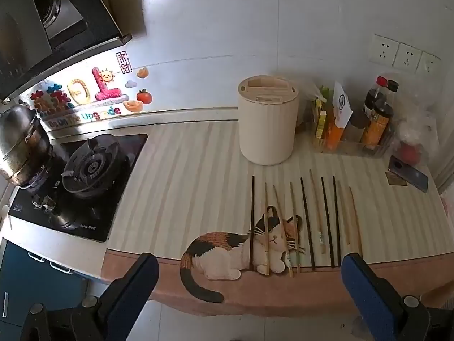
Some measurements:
Operator: Pick the farther one: the cream holder or the striped mat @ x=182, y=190.
Robot: The striped mat
Operator: In the real world, how wide is the cream holder?
Robot: 13.3 cm
Operator: Camera distance of the printed cat?
Robot: 45.7 cm
Operator: How far does the chopsticks lie from the point of view of this shot?
Robot: 48.9 cm
